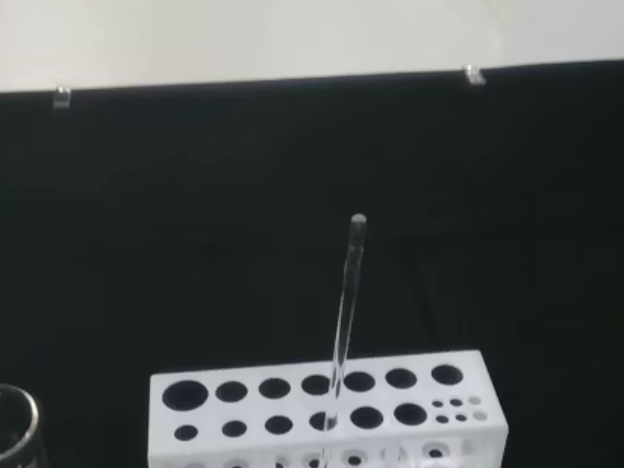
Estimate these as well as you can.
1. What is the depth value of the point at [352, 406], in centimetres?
about 59.4 centimetres
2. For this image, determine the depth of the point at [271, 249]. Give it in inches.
about 34.7 inches
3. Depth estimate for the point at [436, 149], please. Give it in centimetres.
about 103.4 centimetres
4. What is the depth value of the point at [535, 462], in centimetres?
about 67.5 centimetres
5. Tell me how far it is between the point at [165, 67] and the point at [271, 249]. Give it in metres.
about 2.077 metres
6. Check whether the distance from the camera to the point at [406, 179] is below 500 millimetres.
no
